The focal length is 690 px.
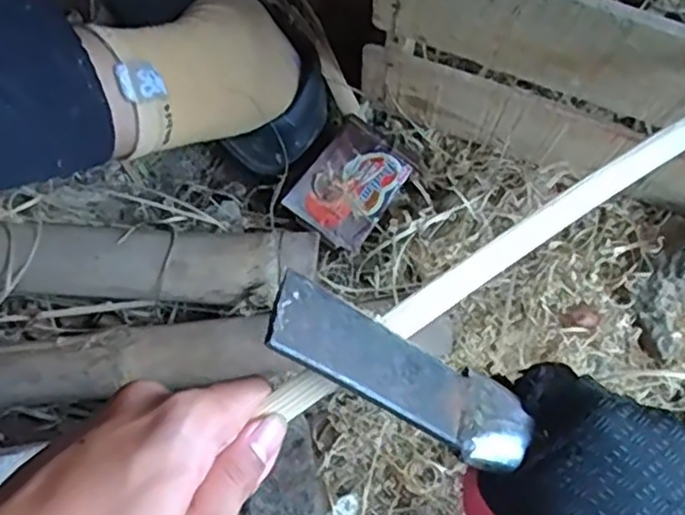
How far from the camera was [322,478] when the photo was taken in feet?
1.647

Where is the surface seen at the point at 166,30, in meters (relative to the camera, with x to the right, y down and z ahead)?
(-0.117, -0.151, 0.462)

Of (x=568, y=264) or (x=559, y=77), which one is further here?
(x=568, y=264)

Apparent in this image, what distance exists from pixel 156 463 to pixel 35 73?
9.59 inches

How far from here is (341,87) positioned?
0.543 metres

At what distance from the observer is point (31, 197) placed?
0.527m

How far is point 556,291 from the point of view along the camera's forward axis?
50.0 cm

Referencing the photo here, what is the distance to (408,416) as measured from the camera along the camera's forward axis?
10.51 inches

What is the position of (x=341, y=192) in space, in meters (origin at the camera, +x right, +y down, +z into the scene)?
(-0.001, -0.049, 0.522)

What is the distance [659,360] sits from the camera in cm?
49.7

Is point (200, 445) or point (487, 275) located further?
point (487, 275)

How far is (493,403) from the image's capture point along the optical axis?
293mm

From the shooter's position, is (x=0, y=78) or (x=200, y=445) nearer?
(x=200, y=445)

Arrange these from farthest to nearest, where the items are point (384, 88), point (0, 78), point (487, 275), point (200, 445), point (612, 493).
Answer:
point (384, 88) → point (0, 78) → point (487, 275) → point (612, 493) → point (200, 445)

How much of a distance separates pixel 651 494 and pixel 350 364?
4.99 inches

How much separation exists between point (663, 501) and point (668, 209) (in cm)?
31.9

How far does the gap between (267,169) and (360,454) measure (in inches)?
9.03

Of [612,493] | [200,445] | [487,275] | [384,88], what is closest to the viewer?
[200,445]

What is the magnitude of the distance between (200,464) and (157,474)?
1.6 centimetres

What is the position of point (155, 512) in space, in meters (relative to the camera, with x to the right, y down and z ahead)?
(-0.059, 0.080, 0.218)

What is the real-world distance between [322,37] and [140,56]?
0.170 meters

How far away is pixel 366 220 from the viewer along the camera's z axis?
20.48 inches

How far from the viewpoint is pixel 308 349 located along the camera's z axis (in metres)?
0.250
